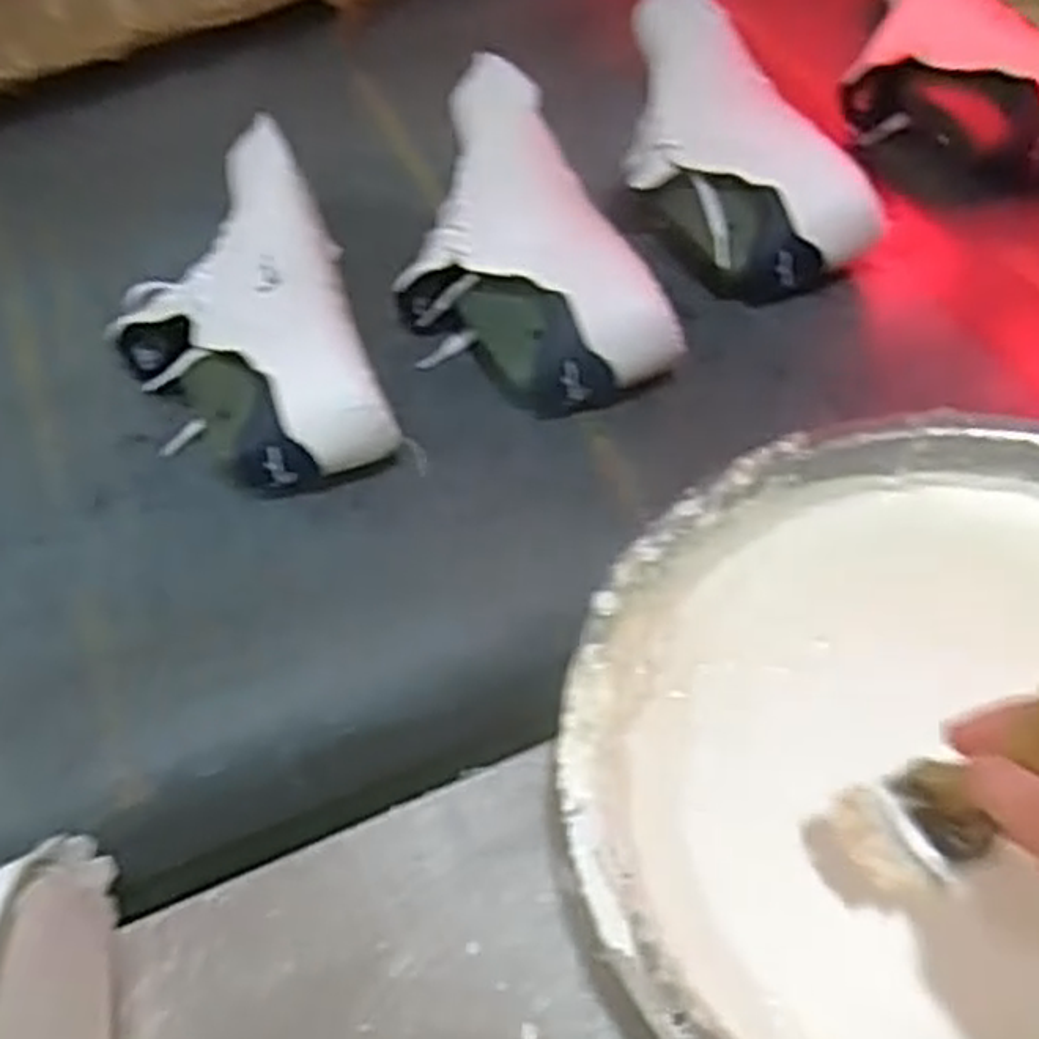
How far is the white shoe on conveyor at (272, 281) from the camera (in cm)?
71.3
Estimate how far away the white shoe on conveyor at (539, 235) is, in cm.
74.2
